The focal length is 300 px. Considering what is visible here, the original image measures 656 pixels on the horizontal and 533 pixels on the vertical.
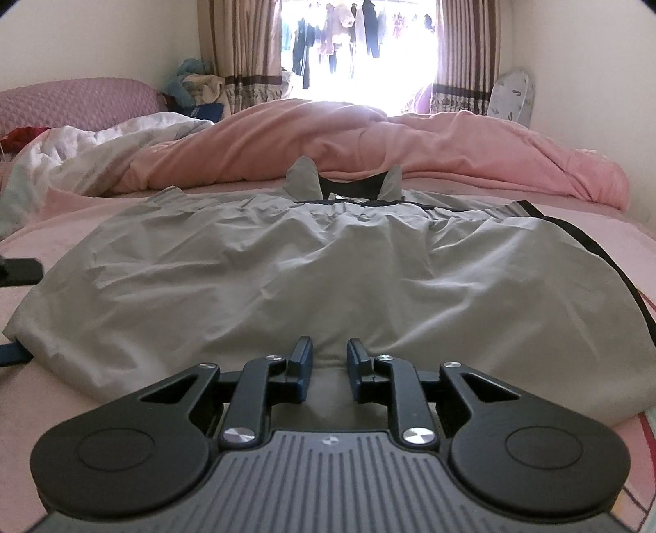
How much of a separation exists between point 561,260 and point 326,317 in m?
0.190

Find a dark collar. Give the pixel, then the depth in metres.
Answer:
(349, 188), 0.445 metres

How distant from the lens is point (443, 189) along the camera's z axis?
53.0cm

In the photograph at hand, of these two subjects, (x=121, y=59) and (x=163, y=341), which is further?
(x=121, y=59)

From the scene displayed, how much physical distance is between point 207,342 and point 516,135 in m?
0.855

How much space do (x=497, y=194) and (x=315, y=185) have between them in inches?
15.49

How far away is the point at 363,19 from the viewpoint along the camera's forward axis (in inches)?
85.61

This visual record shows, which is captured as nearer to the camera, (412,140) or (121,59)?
(412,140)

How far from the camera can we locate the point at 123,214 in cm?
32.2

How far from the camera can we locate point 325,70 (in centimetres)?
279.5

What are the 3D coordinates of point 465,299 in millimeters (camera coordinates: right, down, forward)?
(80, 15, 170)

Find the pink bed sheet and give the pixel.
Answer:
(61, 410)

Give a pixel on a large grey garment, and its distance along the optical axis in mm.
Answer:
(286, 267), 187 mm

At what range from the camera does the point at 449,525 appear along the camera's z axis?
0.107 feet

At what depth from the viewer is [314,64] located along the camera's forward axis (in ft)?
9.066

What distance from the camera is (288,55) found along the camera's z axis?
8.315 feet

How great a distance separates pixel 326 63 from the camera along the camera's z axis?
2764 millimetres

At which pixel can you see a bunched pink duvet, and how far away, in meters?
(390,143), 0.633 meters

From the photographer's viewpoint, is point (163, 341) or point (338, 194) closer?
point (163, 341)

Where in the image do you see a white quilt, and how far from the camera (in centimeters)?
(82, 143), 70.5 centimeters

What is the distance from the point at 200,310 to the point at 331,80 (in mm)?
3406

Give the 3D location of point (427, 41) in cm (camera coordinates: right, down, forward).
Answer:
(93.6, -224.2, 220.7)
